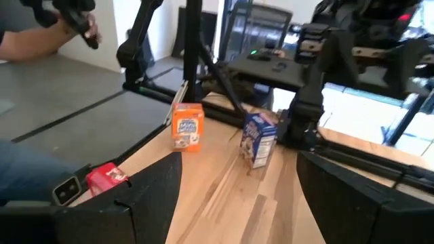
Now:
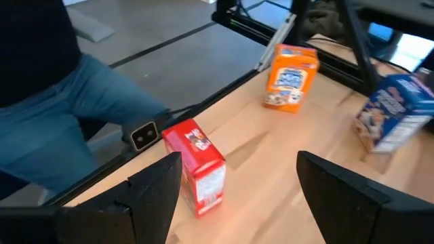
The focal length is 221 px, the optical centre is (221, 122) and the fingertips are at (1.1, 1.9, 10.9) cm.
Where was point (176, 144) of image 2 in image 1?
[100, 181]
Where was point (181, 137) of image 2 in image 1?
[103, 175]
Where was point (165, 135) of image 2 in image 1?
[90, 177]
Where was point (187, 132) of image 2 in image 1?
[107, 171]
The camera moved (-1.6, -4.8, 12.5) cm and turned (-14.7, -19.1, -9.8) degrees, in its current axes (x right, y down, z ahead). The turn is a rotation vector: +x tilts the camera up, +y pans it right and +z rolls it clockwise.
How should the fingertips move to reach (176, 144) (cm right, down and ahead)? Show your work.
In image 1: (100, 181)
Lens distortion: small
Corrected for the turn = (100, 181) rotated by (14.7, 19.1, 9.8) degrees = (183, 107)
Parallax in y = 107 - 144 = -37 px
Pixels from centre = 107 - 122 = -15 px
Depth = (focal length * move down - pixels from centre * move ahead) / parallax = (221 * (-4.8) - (-15) * 12.5) / (-37) = (-1060.8 - (-187.5)) / (-37) = -873.3 / (-37) = 23.6 cm
Right of the camera = (x - centre x) * depth / focal length = (176 - 221) * 23.6 / 221 = -4.8 cm
Down from the camera = (y - centre y) * depth / focal length = (144 - 122) * 23.6 / 221 = 2.3 cm
From the fingertips = (right, down, depth) - fingertips = (-4.8, 2.3, 23.6) - (1.1, 1.9, 10.9) = (-5.9, 0.4, 12.7) cm
If I closed now, would that point be between the fingertips? no
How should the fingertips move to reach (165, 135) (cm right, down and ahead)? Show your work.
In image 1: (90, 177)
Lens distortion: small
Corrected for the turn = (90, 177) rotated by (14.7, 19.1, 9.8) degrees = (175, 102)
Parallax in y = 102 - 135 = -33 px
Pixels from centre = 102 - 122 = -20 px
Depth = (focal length * move down - pixels from centre * move ahead) / parallax = (221 * (-4.8) - (-20) * 12.5) / (-33) = (-1060.8 - (-250)) / (-33) = -810.8 / (-33) = 24.6 cm
Right of the camera = (x - centre x) * depth / focal length = (165 - 221) * 24.6 / 221 = -6.2 cm
Down from the camera = (y - centre y) * depth / focal length = (135 - 122) * 24.6 / 221 = 1.4 cm
From the fingertips = (right, down, depth) - fingertips = (-6.2, 1.4, 24.6) - (1.1, 1.9, 10.9) = (-7.3, -0.5, 13.7) cm
If I closed now, would that point be between the fingertips? no
